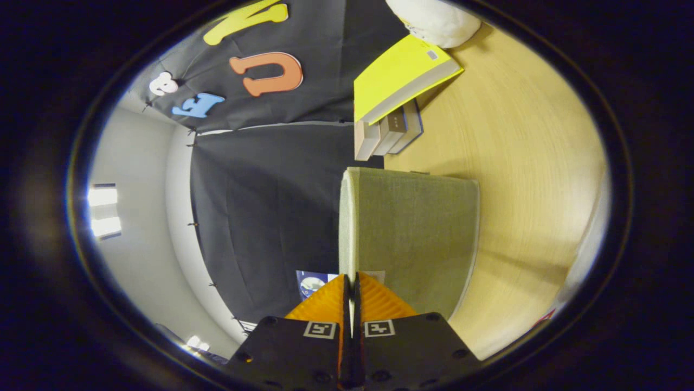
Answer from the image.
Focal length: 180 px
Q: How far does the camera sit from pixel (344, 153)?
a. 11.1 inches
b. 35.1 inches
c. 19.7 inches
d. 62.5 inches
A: b
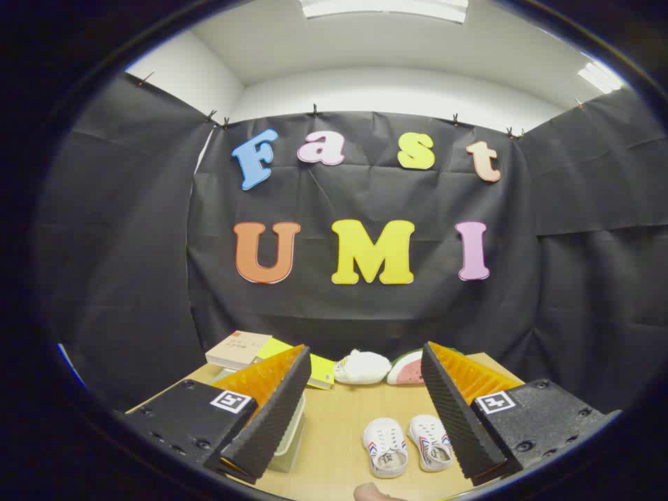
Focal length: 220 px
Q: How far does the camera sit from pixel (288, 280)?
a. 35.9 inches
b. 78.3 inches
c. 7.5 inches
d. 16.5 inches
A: a
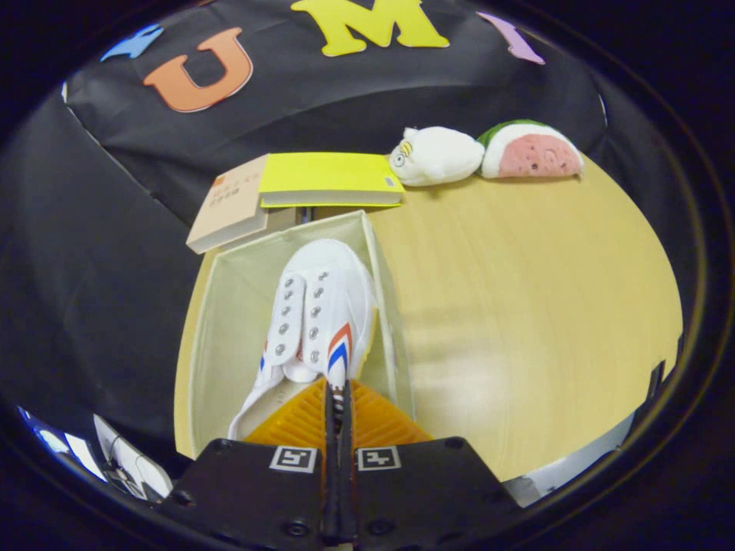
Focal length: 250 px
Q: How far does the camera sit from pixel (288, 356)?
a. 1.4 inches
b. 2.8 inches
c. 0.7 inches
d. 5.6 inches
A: d
